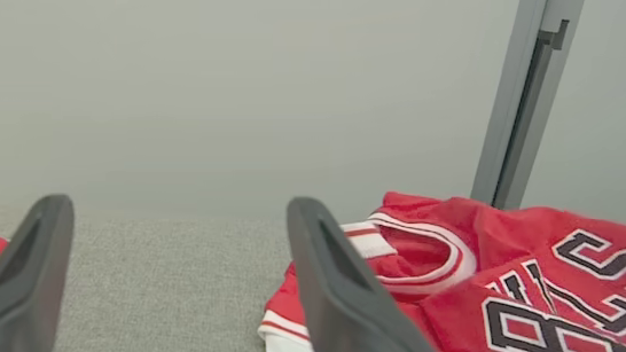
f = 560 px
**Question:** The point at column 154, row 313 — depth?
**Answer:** Roughly 12.6 in.

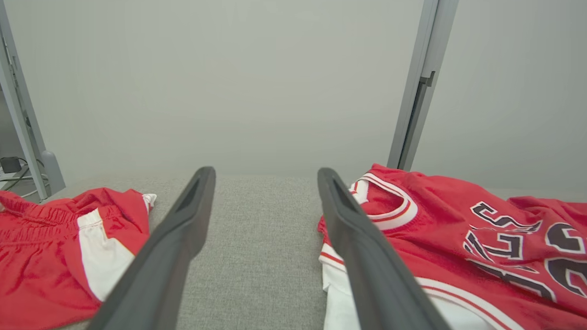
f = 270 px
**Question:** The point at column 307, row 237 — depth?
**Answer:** Roughly 11.5 in.

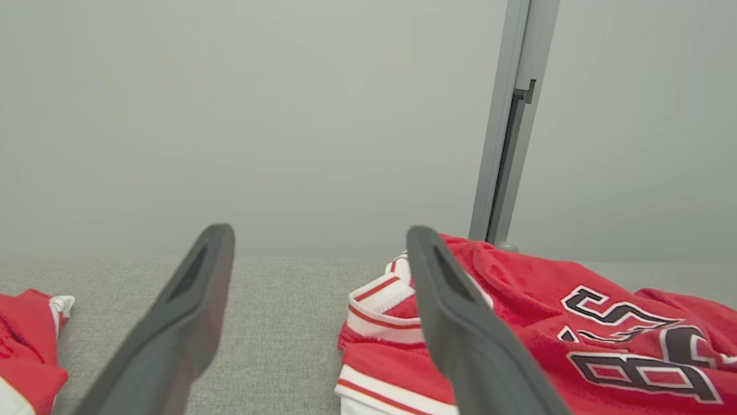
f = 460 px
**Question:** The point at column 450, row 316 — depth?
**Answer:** Roughly 3.2 in.

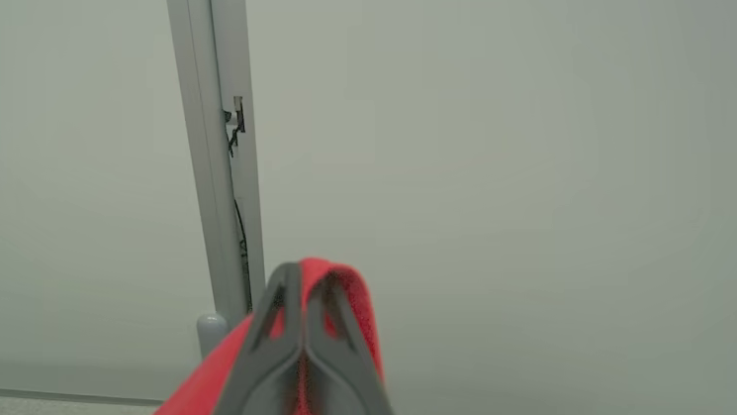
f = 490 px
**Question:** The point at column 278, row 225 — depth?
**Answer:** Roughly 19.5 in.

